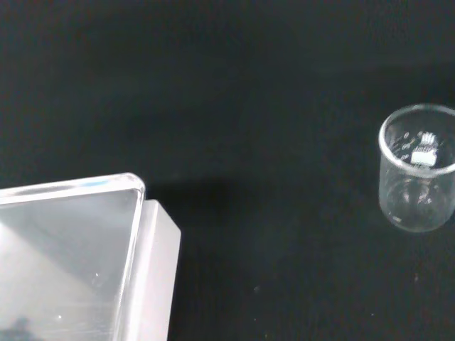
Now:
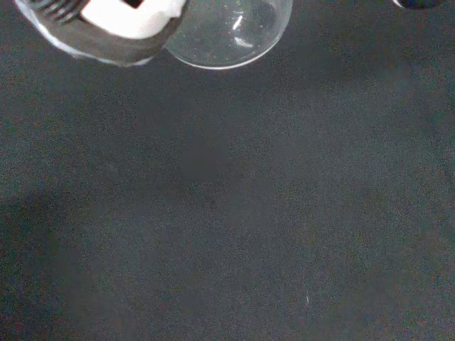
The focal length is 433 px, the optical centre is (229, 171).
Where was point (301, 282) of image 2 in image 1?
[414, 264]
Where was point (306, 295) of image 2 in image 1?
[417, 274]
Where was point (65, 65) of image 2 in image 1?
[238, 83]
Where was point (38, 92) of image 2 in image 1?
[217, 101]
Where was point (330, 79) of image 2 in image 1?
out of view
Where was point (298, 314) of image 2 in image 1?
[409, 286]
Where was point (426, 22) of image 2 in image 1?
out of view
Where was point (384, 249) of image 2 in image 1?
out of view
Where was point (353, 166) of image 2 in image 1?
out of view
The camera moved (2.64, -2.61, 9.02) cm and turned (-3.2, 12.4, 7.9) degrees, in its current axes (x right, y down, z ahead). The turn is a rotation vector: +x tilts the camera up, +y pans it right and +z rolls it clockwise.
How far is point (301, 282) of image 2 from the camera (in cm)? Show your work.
Match in image 1: (414, 264)
Lens distortion: small
Corrected for the turn = (414, 264) rotated by (3.2, -12.4, -7.9) degrees = (319, 216)
Parallax in y = 216 - 282 = -66 px
Pixels from centre = 216 - 171 = 45 px
Depth = (focal length * move down - pixels from centre * move ahead) / parallax = (433 * (-2.61) - 45 * 9.02) / (-66) = (-1130.13 - 405.9) / (-66) = -1536.03 / (-66) = 23.3 cm
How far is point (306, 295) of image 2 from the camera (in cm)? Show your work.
Match in image 1: (417, 274)
Lens distortion: small
Corrected for the turn = (417, 274) rotated by (3.2, -12.4, -7.9) degrees = (322, 224)
Parallax in y = 224 - 295 = -71 px
Pixels from centre = 224 - 171 = 53 px
Depth = (focal length * move down - pixels from centre * move ahead) / parallax = (433 * (-2.61) - 53 * 9.02) / (-71) = (-1130.13 - 478.06) / (-71) = -1608.19 / (-71) = 22.7 cm
